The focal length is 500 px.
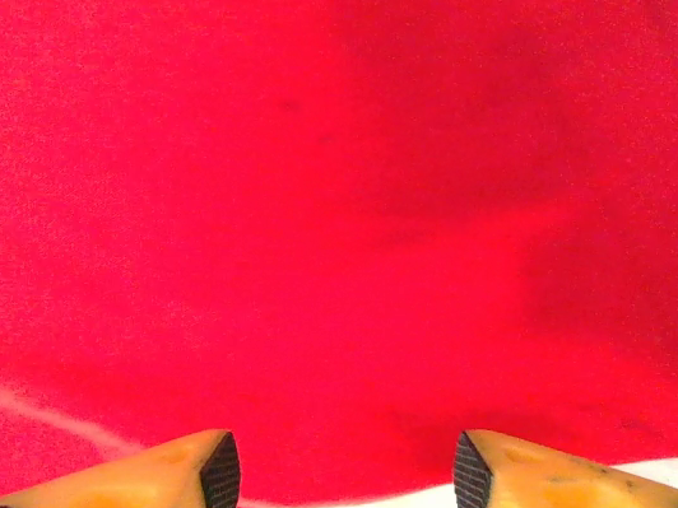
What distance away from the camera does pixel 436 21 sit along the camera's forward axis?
102 millimetres

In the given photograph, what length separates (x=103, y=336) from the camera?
0.503 feet

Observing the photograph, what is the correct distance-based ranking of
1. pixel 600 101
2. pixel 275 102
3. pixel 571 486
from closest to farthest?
pixel 571 486, pixel 600 101, pixel 275 102

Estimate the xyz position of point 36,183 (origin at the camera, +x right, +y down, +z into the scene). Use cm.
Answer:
(-8.8, -2.0, 14.5)

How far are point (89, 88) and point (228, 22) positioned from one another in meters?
0.044

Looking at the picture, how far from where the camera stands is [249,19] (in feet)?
0.372

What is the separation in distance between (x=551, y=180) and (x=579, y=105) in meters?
0.015

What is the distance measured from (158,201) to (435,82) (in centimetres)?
7.7

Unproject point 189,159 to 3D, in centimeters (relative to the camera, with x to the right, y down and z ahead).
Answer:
(-3.8, -2.4, 12.8)

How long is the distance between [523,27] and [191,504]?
3.99 inches

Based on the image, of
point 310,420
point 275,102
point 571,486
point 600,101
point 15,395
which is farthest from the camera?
point 15,395

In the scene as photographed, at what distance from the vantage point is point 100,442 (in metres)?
0.166

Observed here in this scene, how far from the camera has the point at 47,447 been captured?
17.7cm

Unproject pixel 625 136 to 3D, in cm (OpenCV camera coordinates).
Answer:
(5.6, -2.3, 9.6)

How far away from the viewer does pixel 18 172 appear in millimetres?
146

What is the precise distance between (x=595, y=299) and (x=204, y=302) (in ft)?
0.321

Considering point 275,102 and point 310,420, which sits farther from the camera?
point 310,420

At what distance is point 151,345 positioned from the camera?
14.9 centimetres

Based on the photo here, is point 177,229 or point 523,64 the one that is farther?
point 177,229

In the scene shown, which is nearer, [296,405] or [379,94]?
[379,94]

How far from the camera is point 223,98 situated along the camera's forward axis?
0.395 ft

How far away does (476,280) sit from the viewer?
0.371 ft
